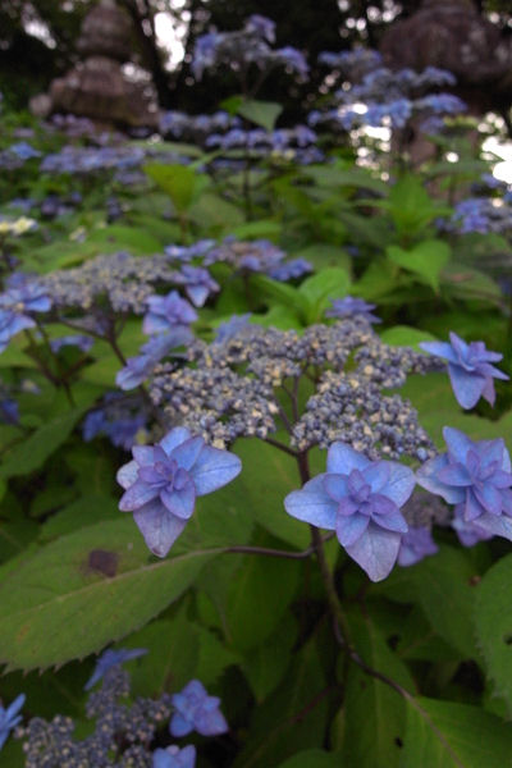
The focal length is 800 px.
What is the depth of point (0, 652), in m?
0.20
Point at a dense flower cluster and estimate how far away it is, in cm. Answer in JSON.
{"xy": [288, 360], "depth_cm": 22.5}
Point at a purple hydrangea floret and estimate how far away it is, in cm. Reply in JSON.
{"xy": [359, 506], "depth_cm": 17.0}
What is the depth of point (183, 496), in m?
0.18
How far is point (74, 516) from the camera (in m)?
0.30
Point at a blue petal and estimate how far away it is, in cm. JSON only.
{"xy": [376, 552], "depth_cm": 16.9}
